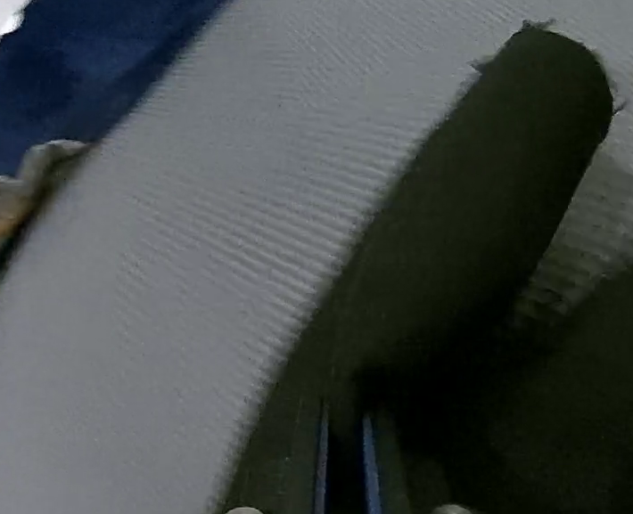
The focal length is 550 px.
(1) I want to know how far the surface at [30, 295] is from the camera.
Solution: 42.4 cm.
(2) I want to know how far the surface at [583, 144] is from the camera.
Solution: 12.4 cm.
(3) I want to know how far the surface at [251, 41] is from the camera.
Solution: 33.3 cm.
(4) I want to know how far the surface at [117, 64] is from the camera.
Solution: 38.9 cm.
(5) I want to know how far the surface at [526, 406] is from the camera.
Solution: 14.1 cm.
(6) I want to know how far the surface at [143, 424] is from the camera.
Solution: 25.9 cm.
